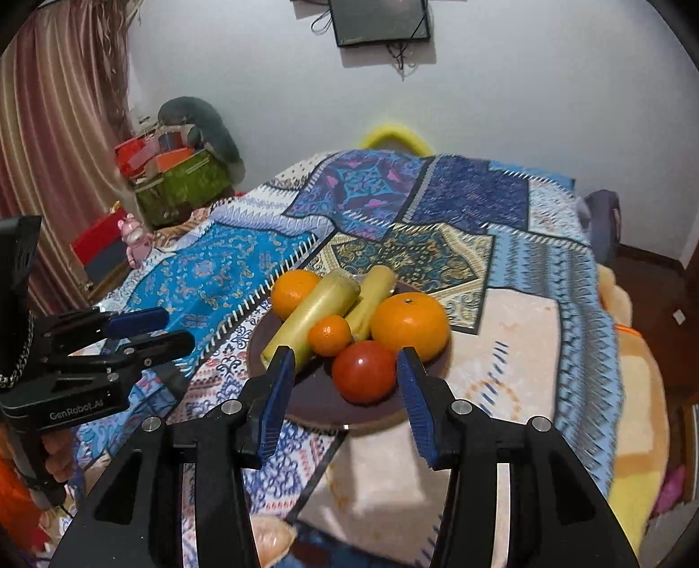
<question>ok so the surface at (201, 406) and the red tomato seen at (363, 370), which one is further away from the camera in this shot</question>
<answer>surface at (201, 406)</answer>
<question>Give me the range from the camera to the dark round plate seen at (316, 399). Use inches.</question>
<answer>8.5</answer>
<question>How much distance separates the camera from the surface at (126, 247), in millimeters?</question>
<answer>793</answer>
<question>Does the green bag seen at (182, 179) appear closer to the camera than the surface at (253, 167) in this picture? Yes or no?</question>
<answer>Yes.</answer>
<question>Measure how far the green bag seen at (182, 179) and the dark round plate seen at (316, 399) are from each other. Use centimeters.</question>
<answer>144.2</answer>
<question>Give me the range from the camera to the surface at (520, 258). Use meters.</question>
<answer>0.332</answer>
